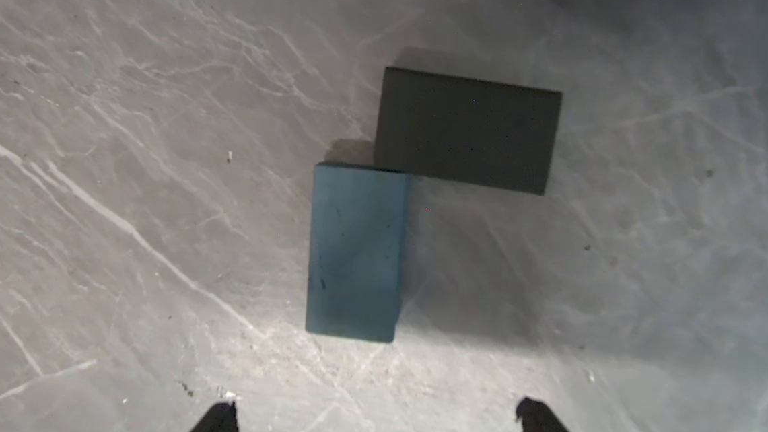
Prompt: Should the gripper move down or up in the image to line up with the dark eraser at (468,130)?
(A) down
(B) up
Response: (B) up

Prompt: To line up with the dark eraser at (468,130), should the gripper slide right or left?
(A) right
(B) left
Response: (A) right

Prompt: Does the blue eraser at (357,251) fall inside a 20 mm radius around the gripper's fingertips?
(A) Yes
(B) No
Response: (B) No

